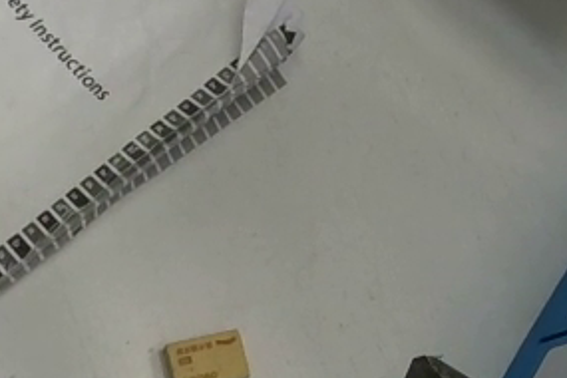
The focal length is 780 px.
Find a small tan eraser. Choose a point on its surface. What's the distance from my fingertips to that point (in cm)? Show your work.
Where the fingertips would meet: pixel (196, 375), depth ≈ 14.9 cm
Small tan eraser: pixel (209, 361), depth ≈ 32.9 cm
Forward = object depth - fingertip depth = 32.9 - 14.9 = 18.0 cm
Right of the fingertips ≈ -0.2 cm
Down from the fingertips ≈ 1.4 cm
Straight-line distance = √(forward² + right² + down²) = √(18.0² + (-0.2)² + 1.4²) = 18.1 cm
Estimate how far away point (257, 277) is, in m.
0.357
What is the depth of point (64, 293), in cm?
33.5
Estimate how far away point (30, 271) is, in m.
0.334
